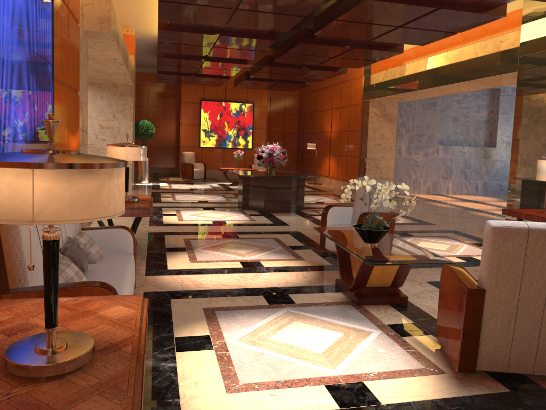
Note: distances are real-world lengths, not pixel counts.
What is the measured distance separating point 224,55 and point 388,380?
29.5 ft

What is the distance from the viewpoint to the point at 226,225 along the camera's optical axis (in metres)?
7.76

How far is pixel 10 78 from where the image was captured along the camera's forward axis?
284 centimetres

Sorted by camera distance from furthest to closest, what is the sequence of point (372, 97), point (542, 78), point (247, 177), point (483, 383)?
point (372, 97), point (247, 177), point (542, 78), point (483, 383)

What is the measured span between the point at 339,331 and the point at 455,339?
2.84ft

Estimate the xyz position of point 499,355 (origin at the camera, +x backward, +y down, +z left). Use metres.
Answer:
(-2.77, 0.99, -1.33)

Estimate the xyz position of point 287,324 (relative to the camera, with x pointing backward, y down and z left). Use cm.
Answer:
(-356, 104, -11)

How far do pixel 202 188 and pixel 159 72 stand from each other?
3655 mm

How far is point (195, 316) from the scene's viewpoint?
364 centimetres

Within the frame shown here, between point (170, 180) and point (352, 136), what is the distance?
619 cm

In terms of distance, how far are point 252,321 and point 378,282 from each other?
1.24 metres

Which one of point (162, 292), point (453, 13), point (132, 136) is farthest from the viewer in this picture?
point (132, 136)

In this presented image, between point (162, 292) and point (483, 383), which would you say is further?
point (162, 292)

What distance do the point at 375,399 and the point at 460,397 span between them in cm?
48

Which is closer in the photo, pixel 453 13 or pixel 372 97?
pixel 453 13

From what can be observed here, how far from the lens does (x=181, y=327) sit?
11.2ft

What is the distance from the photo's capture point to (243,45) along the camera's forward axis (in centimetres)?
936

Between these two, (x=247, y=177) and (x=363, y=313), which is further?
(x=247, y=177)

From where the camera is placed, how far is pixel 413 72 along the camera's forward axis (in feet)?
37.7

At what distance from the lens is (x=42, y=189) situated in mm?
1287

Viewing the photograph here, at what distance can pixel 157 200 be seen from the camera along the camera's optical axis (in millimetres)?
10582

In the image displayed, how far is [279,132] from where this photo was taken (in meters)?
20.4

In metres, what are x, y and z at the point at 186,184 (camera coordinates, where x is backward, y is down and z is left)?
(-14.78, -0.05, 2.71)
